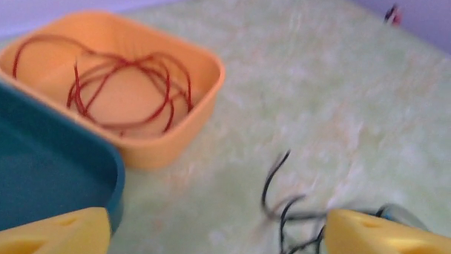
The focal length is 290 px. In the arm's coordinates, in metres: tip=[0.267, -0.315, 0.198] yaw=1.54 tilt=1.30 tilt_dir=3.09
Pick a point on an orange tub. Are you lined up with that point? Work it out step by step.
Orange tub: pixel (128, 97)
Spot straight below the gripper: below the image
Gap right in the image ≈ -0.104 m
Gap up in the image ≈ 0.234 m
Image right, in the arm's axes = (cos(yaw), sin(yaw)) = (cos(1.54), sin(1.54)) = (0.031, 1.000)
Image up, in the arm's axes = (-sin(yaw), cos(yaw)) = (-1.000, 0.031)
Move = gap right × image right + gap up × image up = -0.104 × (0.031, 1.000) + 0.234 × (-1.000, 0.031) = (-0.237, -0.097) m
Target = tip + move = (0.267, -0.315) + (-0.237, -0.097) = (0.030, -0.412) m
Distance to move = √((-0.237)² + (-0.097)²) = 0.256 m
Lined up (within 0.02 m)? 0.256 ≥ 0.02, so no
